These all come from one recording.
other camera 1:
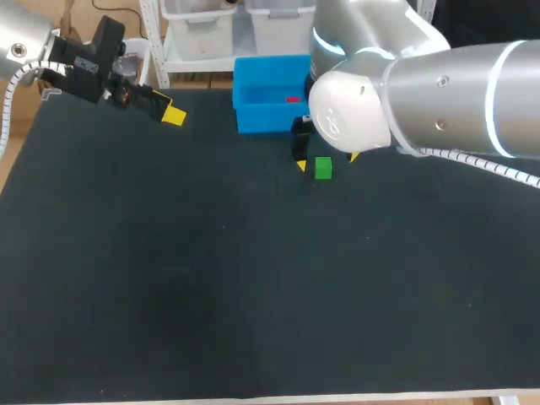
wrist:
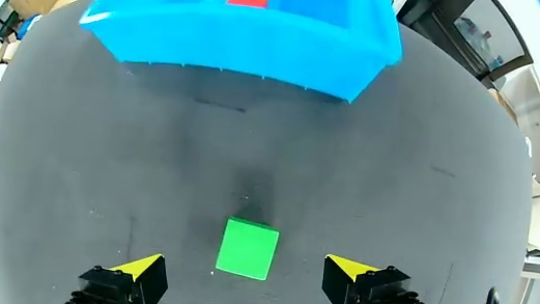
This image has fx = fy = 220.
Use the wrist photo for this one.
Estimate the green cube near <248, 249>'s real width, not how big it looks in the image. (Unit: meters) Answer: 0.029
